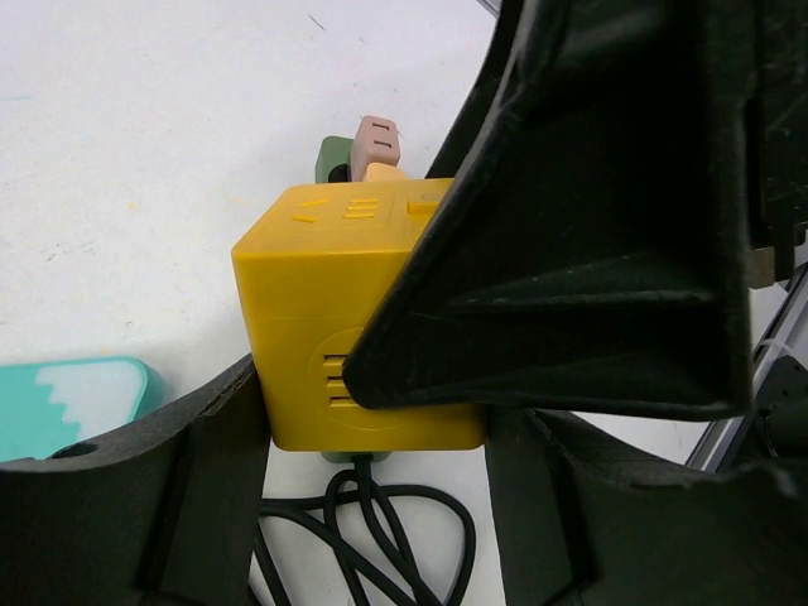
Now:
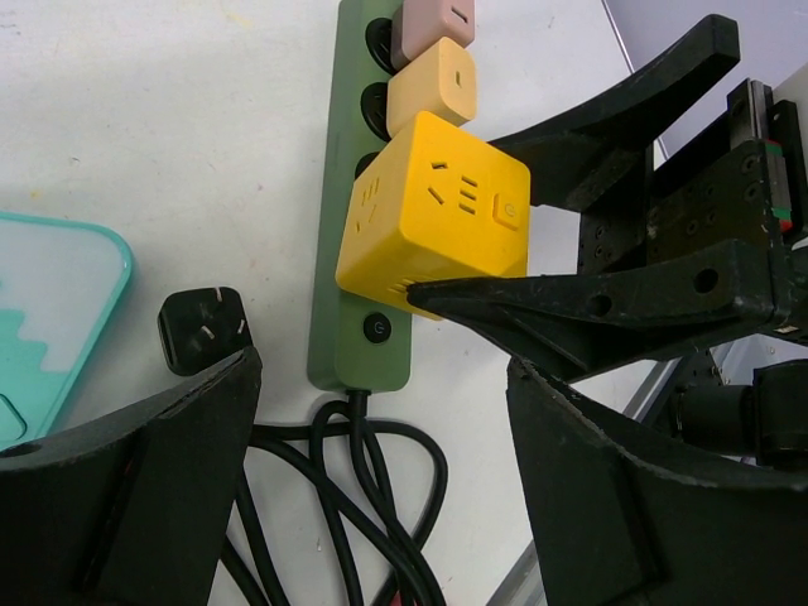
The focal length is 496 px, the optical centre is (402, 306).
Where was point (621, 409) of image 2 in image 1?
[691, 446]
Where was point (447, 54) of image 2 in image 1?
[376, 175]
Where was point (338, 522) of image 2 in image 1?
[356, 580]
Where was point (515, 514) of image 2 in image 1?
hidden
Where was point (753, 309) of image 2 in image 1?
moved
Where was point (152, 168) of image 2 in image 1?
[181, 316]
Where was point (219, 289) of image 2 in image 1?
hidden
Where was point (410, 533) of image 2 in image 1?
[446, 594]
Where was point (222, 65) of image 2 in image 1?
[228, 233]
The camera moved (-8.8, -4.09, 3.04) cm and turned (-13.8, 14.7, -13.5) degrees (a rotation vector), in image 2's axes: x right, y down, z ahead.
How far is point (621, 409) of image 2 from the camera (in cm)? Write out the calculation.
In image 1: (691, 446)
Lens distortion: small
Corrected for the turn = (691, 446) rotated by (13.8, -14.7, 13.5) degrees = (511, 357)
Disparity in x = 511 - 621 = -110 px
Pixels from centre = 511 - 402 = 109 px
Depth = (focal length · move right - pixels from centre · move ahead) / disparity = (496 · (-8.8) - 109 · 3.04) / (-110) = (-4364.8 - 331.36) / (-110) = -4696.16 / (-110) = 42.7 cm
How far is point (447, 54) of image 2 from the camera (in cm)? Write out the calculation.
In image 1: (376, 175)
Lens distortion: small
Corrected for the turn = (376, 175) rotated by (13.8, -14.7, 13.5) degrees = (287, 8)
Disparity in x = 287 - 447 = -160 px
Pixels from centre = 287 - 402 = -115 px
Depth = (focal length · move right - pixels from centre · move ahead) / disparity = (496 · (-8.8) - (-115) · 3.04) / (-160) = (-4364.8 - (-349.6)) / (-160) = -4015.2 / (-160) = 25.1 cm
